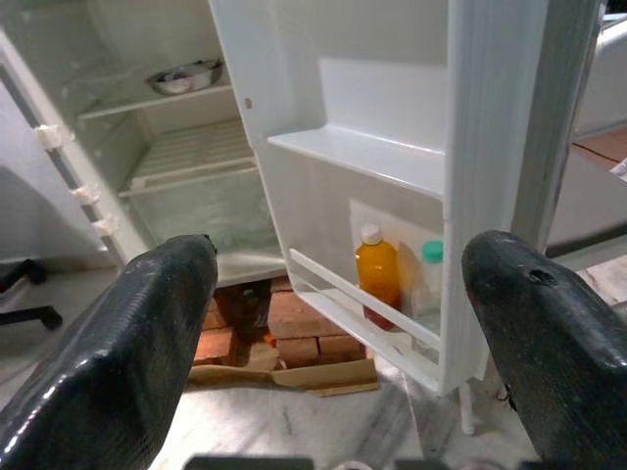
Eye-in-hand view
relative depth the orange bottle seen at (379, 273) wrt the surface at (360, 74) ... 5.5 inches
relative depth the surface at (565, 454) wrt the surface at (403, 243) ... -19.5 inches
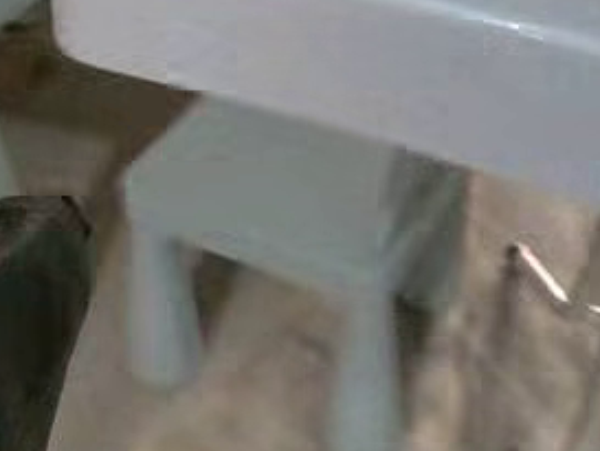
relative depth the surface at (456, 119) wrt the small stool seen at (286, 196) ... -25.5 inches
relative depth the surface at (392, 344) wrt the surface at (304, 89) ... 26.0 inches
